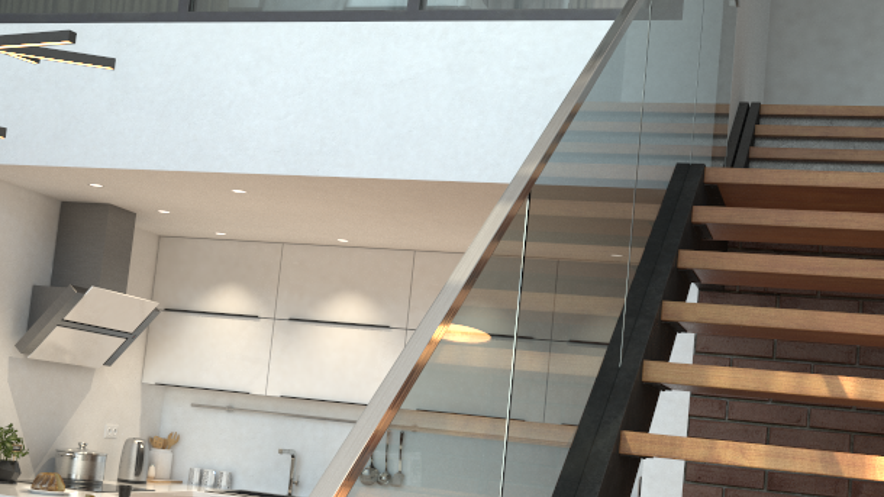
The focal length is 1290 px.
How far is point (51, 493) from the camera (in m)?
6.27
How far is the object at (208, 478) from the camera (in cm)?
815.9
